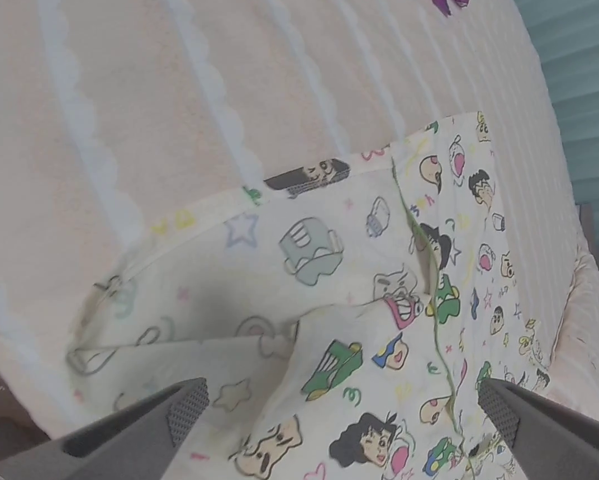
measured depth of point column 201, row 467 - 142 millimeters.
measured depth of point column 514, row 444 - 57 millimeters.
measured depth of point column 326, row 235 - 191 millimeters.
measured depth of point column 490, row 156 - 332 millimeters.
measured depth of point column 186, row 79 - 155 millimeters.
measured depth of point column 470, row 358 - 294 millimeters.
